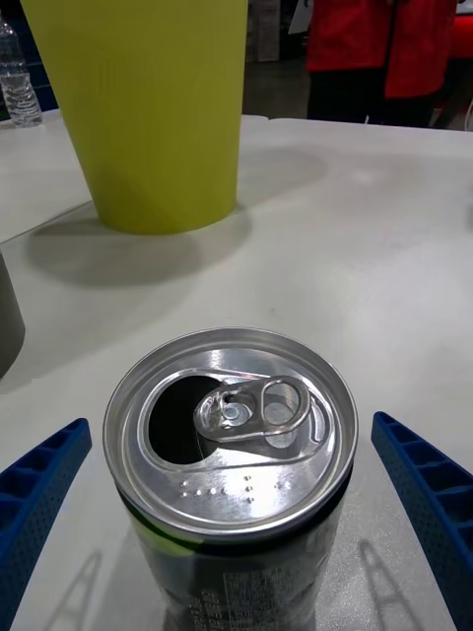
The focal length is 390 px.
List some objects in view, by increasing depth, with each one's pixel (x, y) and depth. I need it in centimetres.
1. silver beverage can: [229, 452]; 7.6 cm
2. yellow-green bucket: [149, 93]; 30.4 cm

